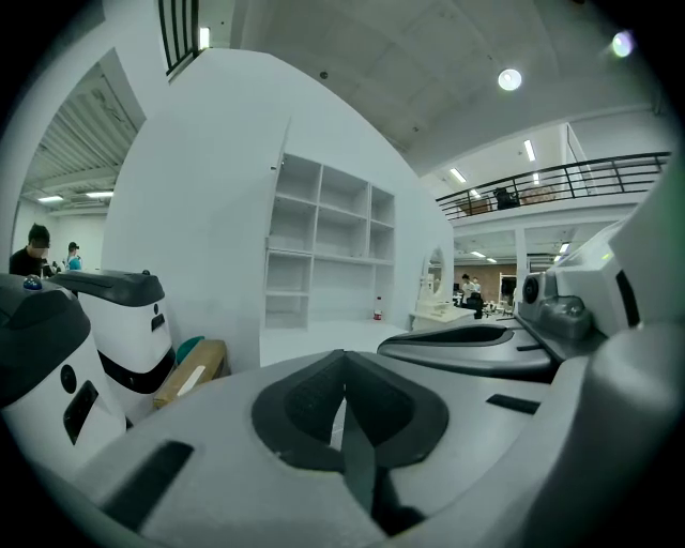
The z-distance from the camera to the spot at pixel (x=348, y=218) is 3.9 feet.
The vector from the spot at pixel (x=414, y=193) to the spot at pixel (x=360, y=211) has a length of 3.6 feet.
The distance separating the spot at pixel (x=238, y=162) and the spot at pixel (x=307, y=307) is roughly 3.9 feet.
